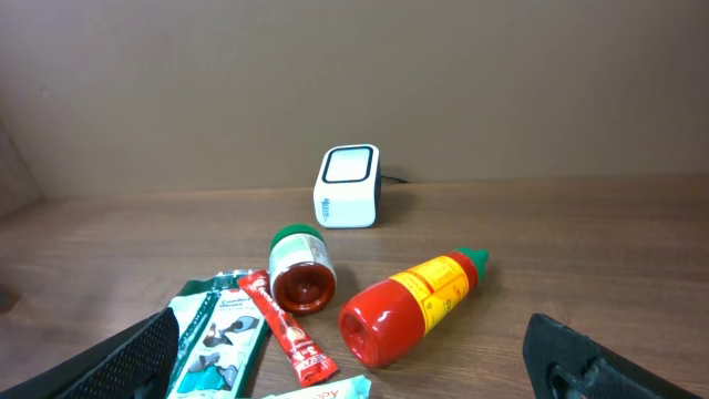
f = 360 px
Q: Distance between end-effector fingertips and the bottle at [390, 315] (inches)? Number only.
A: 7.6
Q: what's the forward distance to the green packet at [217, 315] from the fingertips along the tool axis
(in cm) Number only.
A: 21.1
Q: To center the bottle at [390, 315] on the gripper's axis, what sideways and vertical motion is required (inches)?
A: 1.2 right, 5.0 down
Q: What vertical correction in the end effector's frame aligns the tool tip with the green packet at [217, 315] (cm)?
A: 19.0 down
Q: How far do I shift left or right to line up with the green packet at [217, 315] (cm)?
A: 13.8 left
